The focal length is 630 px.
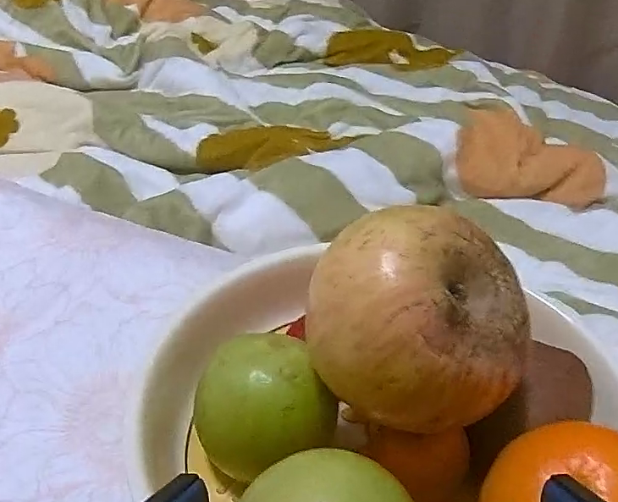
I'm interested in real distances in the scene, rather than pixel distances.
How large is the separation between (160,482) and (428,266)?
0.362 feet

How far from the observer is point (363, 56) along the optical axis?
1096 mm

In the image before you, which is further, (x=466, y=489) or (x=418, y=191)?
(x=418, y=191)

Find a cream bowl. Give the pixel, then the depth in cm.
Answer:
(168,356), 23.3 cm

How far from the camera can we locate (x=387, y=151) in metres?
0.730

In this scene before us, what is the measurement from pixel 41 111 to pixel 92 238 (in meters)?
0.559

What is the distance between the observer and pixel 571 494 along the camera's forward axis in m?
0.114

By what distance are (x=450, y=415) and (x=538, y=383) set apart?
5.5cm

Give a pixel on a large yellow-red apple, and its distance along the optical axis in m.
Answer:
(417, 317), 0.175 m

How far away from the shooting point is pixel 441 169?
0.749 meters

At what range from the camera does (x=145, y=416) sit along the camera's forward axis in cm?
20.8

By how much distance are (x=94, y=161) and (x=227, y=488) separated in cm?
61.2

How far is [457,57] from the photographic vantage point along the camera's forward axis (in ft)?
3.609

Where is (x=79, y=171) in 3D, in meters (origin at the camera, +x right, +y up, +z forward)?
(-0.276, 0.101, 0.723)

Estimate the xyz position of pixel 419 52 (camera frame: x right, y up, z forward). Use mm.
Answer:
(207, 392, 1182)

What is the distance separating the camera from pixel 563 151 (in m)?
0.801

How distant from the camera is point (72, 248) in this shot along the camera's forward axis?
329 mm

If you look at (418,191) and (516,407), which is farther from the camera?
(418,191)

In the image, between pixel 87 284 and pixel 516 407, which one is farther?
pixel 87 284
